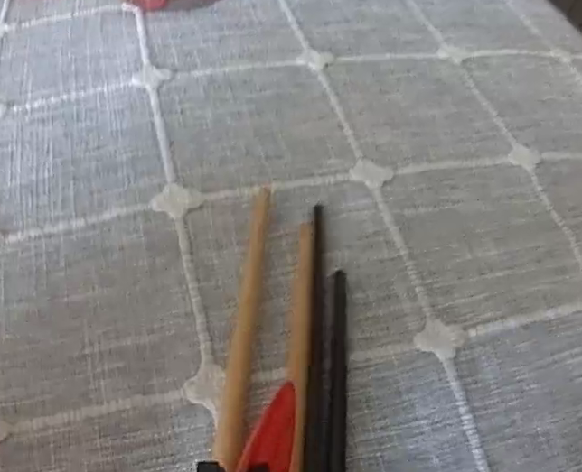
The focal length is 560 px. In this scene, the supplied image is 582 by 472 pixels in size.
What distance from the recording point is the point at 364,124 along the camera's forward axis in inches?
8.74

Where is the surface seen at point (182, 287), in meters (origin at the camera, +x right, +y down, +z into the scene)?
(-0.034, 0.016, 0.171)

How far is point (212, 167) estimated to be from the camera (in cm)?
20.1

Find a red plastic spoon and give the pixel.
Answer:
(267, 441)

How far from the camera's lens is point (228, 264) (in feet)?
0.582

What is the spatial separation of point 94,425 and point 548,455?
0.137m

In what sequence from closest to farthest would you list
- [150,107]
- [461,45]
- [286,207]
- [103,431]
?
1. [103,431]
2. [286,207]
3. [150,107]
4. [461,45]

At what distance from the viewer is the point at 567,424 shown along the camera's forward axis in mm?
155

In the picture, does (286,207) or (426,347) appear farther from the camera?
(286,207)

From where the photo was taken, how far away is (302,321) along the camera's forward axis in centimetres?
16.7

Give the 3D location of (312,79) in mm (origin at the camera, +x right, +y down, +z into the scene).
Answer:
(10, -68, 235)

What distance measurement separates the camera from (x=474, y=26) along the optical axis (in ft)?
0.914

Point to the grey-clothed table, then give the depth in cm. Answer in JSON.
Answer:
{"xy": [436, 134], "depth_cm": 22.4}

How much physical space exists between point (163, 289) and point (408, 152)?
11.0cm

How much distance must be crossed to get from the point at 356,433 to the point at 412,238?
73mm

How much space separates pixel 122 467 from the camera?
13.6 centimetres

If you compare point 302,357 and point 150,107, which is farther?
point 150,107

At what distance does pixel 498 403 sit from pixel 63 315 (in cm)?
13.8

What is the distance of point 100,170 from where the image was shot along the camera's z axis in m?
0.196
